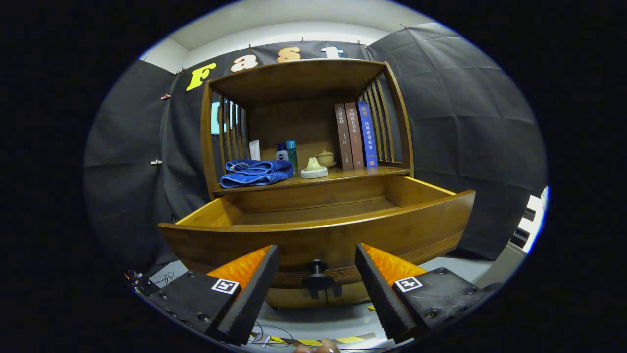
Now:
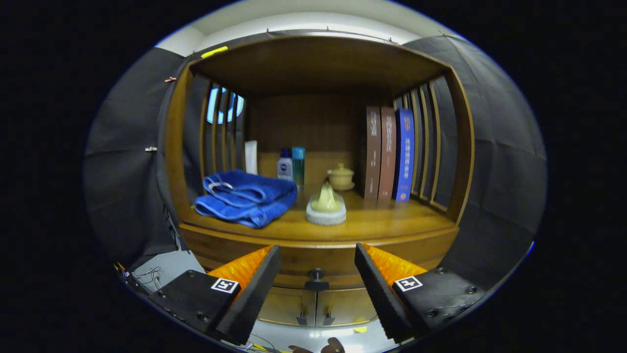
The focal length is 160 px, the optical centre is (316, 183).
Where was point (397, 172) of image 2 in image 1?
[364, 146]
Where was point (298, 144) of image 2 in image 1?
[290, 139]
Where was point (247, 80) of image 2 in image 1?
[247, 94]
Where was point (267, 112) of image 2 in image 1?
[263, 118]
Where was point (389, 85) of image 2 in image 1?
[352, 86]
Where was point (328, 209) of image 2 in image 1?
[314, 168]
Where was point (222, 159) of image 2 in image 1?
[234, 155]
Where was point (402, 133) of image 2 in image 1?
[362, 118]
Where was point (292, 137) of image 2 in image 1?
[285, 134]
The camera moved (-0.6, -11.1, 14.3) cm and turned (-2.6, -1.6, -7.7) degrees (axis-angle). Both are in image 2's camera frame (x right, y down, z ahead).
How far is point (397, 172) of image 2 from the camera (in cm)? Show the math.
Same point in image 1: (364, 146)
Lens distortion: too large to triangulate
Depth ≈ 35.7 cm
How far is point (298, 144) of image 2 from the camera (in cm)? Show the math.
Same point in image 1: (290, 139)
Lens distortion: too large to triangulate
Depth ≈ 51.8 cm
